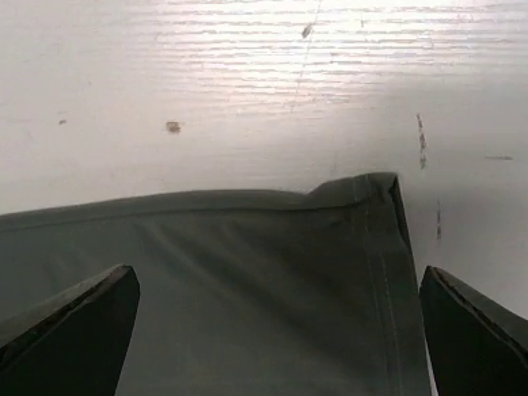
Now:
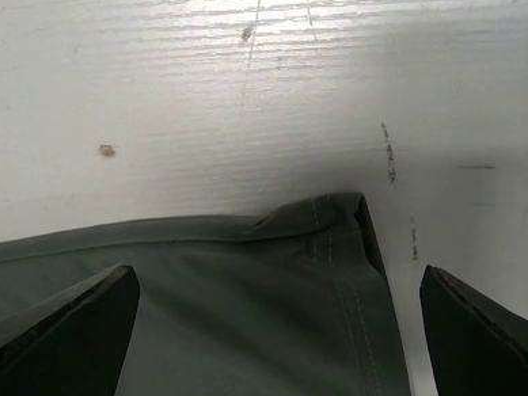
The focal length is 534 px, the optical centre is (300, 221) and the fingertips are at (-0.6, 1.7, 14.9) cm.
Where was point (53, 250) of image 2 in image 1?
[115, 213]
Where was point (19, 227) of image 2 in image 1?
[87, 191]
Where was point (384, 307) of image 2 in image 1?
[409, 279]
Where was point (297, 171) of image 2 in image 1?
[341, 153]
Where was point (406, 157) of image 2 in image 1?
[436, 146]
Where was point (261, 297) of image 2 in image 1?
[299, 264]
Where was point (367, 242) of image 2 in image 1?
[399, 215]
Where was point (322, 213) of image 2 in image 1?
[360, 190]
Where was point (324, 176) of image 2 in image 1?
[363, 158]
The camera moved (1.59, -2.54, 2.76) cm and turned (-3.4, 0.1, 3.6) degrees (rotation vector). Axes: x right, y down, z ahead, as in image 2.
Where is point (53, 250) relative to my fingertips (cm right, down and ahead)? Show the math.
Same point in image 1: (115, 213)
Lens distortion: small
With the camera's turn undone = (115, 213) rotated by (3.4, -0.1, -3.6) degrees = (112, 193)
Disparity in x = 112 - 53 = 59 px
Pixels from centre = 112 - 300 = -188 px
Depth = (focal length × move right - pixels from centre × move ahead) / disparity = (534 × 1.59 - (-188) × 2.76) / 59 = (849.06 - (-518.88)) / 59 = 1367.94 / 59 = 23.2 cm
Right of the camera = (x - centre x) × depth / focal length = (53 - 300) × 23.2 / 534 = -10.7 cm
Down from the camera = (y - centre y) × depth / focal length = (250 - 221) × 23.2 / 534 = 1.3 cm
Offset = (right, down, depth) - fingertips = (-10.7, 1.3, 23.2) - (-0.6, 1.7, 14.9) = (-10.1, -0.4, 8.3) cm
Between the fingers? no
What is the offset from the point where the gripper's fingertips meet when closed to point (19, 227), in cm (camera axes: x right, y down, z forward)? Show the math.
Same point in image 1: (87, 191)
Lens distortion: small
With the camera's turn undone = (87, 191) rotated by (3.4, -0.1, -3.6) degrees = (83, 173)
Disparity in x = 83 - 19 = 64 px
Pixels from centre = 83 - 300 = -217 px
Depth = (focal length × move right - pixels from centre × move ahead) / disparity = (534 × 1.59 - (-217) × 2.76) / 64 = (849.06 - (-598.92)) / 64 = 1447.98 / 64 = 22.6 cm
Right of the camera ≈ -12.0 cm
Down from the camera ≈ 0.3 cm
Offset = (right, down, depth) - fingertips = (-12.0, 0.3, 22.6) - (-0.6, 1.7, 14.9) = (-11.4, -1.4, 7.7) cm
Between the fingers? no
